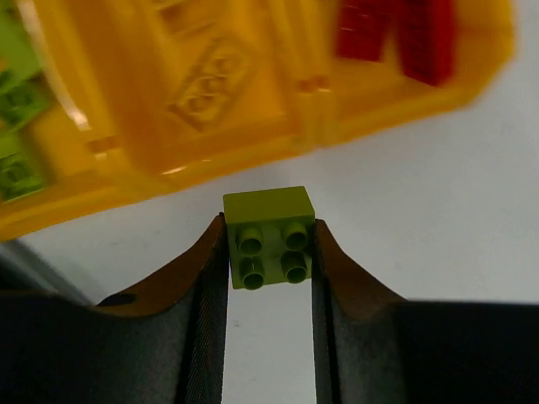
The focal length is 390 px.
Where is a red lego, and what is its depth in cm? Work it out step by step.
Pixel: (426, 12)
Endpoints: (397, 33), (455, 33)
Apparent size = 455 - 397 = 58 px
Real size ≈ 3.7 cm
Depth = focal length · real size / apparent size = 390 · 3.7 / 58 = 24.9 cm
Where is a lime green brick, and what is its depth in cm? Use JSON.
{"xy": [2, 156], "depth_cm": 26.4}
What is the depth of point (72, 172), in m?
0.289
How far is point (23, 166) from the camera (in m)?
0.269
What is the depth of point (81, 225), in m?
0.314
